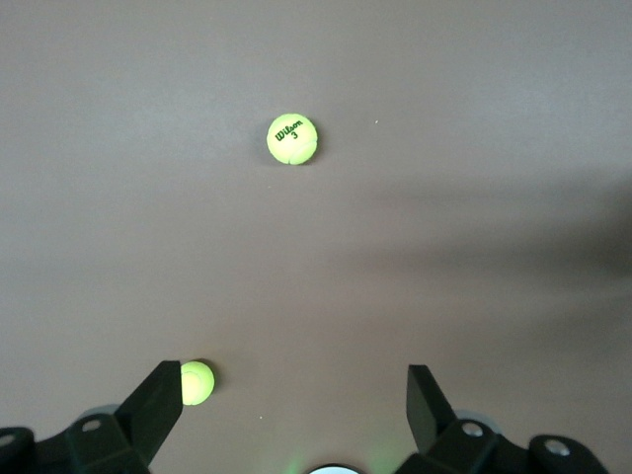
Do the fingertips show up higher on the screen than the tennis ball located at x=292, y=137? no
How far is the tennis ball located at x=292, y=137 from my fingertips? about 38.9 centimetres
